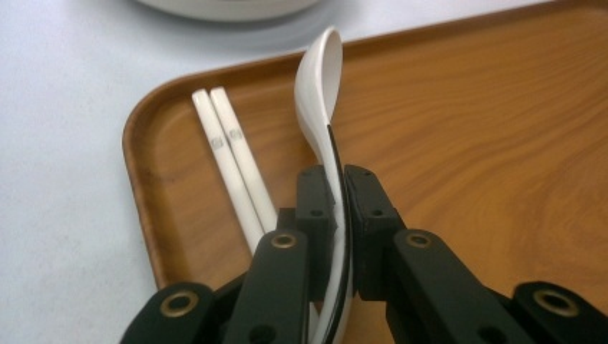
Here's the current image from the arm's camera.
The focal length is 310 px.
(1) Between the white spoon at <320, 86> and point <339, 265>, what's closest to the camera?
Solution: point <339, 265>
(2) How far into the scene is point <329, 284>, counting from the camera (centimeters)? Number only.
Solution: 7.5
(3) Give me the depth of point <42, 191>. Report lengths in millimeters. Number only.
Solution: 120
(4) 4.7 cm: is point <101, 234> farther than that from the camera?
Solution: Yes
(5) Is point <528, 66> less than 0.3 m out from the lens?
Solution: Yes
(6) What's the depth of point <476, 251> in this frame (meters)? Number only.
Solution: 0.129
